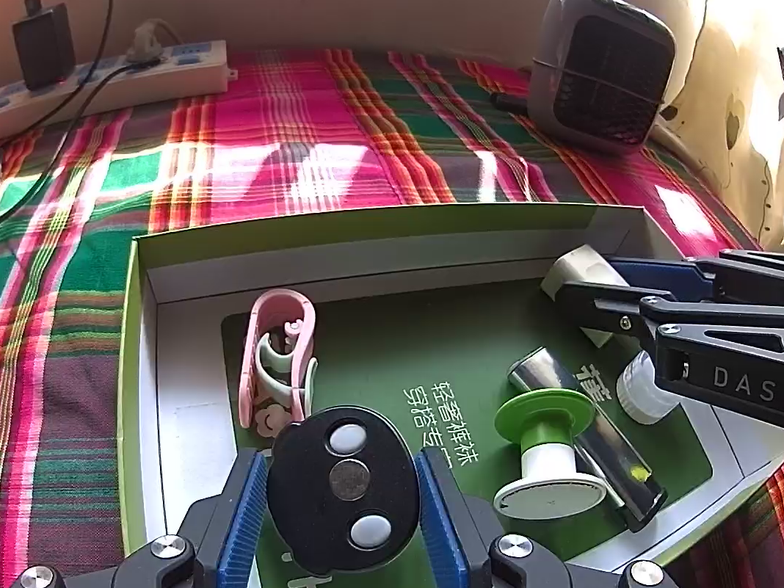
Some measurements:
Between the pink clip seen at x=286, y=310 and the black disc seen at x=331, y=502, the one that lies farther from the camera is the pink clip.
